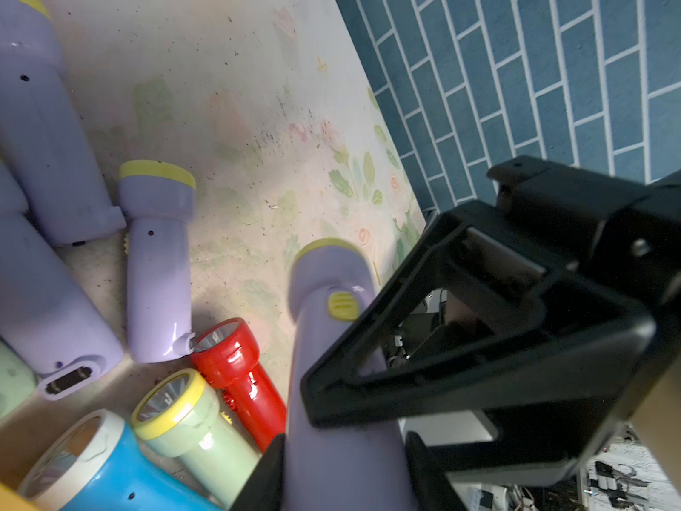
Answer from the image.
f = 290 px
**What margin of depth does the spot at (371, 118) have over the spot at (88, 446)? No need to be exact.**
364 mm

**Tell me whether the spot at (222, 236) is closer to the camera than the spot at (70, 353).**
no

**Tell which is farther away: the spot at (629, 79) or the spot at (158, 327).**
the spot at (629, 79)

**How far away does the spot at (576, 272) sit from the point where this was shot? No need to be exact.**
78 mm

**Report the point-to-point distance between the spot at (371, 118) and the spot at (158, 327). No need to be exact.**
449 mm

